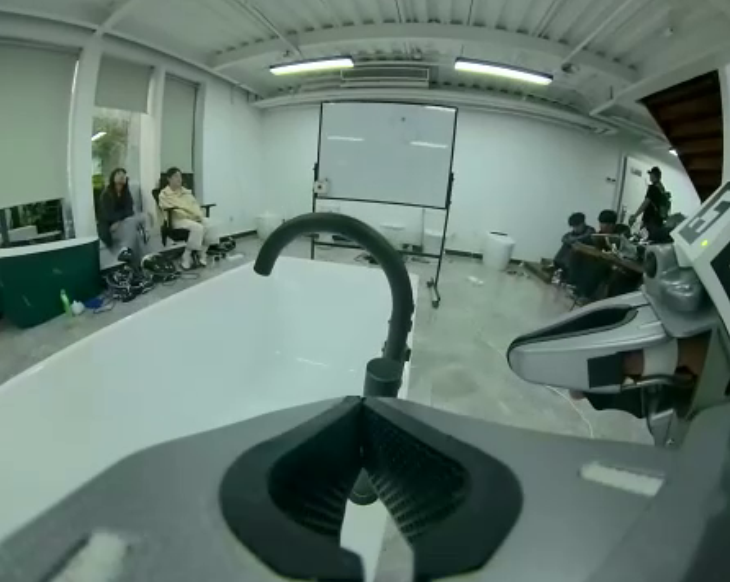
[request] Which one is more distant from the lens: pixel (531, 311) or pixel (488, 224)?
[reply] pixel (488, 224)
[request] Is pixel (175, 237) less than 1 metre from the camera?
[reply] No.
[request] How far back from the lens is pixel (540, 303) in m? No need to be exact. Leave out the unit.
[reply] 2.3
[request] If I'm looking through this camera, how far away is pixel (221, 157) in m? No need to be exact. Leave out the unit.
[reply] 3.2
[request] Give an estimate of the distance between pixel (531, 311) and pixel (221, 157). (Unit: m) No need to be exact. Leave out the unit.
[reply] 4.5
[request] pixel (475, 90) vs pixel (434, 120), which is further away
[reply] pixel (475, 90)
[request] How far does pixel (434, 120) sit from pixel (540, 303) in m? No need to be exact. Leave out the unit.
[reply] 2.1
